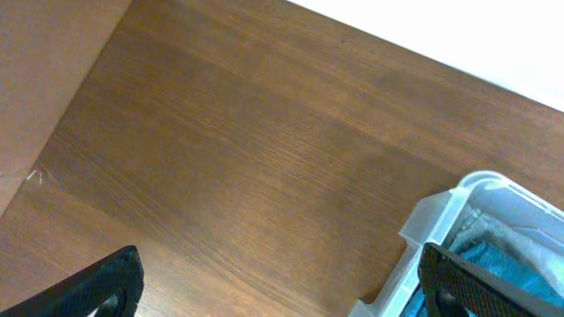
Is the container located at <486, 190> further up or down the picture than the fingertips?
Up
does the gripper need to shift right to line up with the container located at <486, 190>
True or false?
True
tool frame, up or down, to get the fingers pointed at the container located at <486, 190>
Down
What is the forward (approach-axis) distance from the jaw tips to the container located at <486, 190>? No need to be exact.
7 in
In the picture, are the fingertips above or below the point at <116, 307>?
Above
